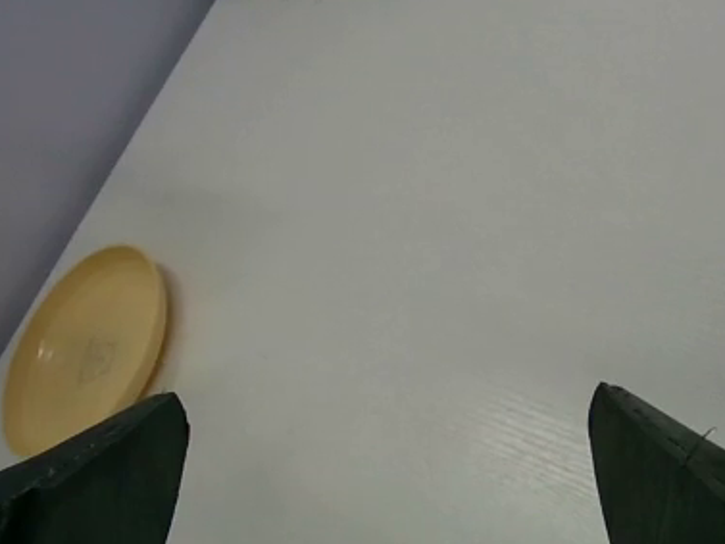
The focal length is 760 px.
Between the surface at column 58, row 156 and the surface at column 529, row 421, the one that lies farther from the camera is the surface at column 58, row 156.
Measured from the camera, the surface at column 650, row 183 is 41.2 cm away.
Comparing the surface at column 674, row 137 with the surface at column 452, row 27, the nearer to the camera is the surface at column 674, row 137.
